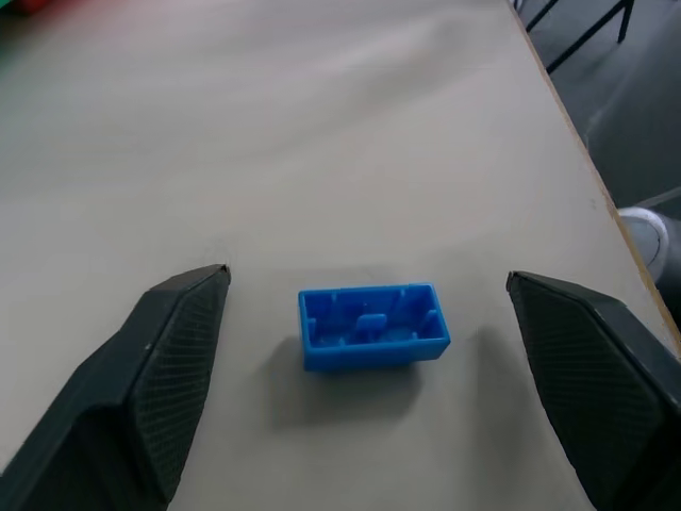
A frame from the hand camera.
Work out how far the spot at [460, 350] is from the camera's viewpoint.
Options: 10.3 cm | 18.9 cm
10.3 cm
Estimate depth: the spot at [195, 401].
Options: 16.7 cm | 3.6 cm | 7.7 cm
7.7 cm
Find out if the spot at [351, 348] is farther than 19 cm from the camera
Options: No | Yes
No
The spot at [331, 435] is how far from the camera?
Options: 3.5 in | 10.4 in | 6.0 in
3.5 in
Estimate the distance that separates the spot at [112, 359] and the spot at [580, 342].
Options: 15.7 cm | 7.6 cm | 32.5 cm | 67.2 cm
7.6 cm
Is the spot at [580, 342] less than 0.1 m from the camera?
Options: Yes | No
Yes
